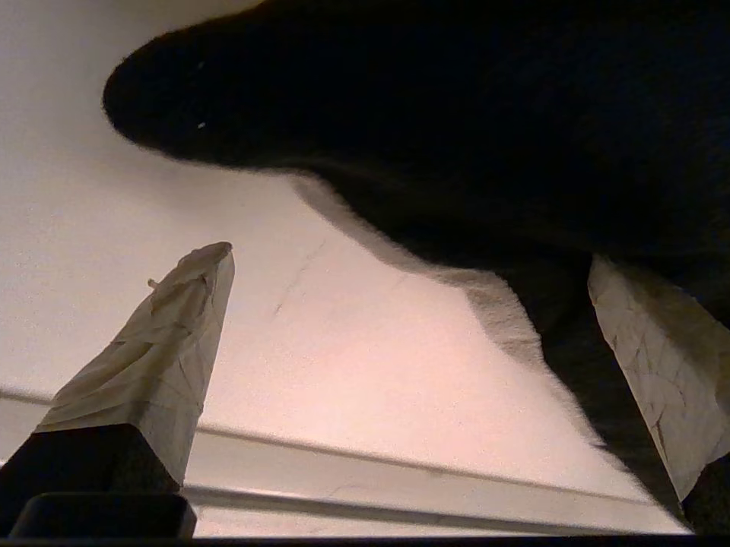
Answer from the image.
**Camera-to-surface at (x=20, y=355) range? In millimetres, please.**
151 mm

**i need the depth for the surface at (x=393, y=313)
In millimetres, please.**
191 mm

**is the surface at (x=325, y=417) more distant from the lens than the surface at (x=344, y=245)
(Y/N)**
Y

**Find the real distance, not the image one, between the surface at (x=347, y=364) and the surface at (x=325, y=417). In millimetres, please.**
29 mm

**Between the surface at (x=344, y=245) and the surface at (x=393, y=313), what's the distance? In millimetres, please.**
38 mm

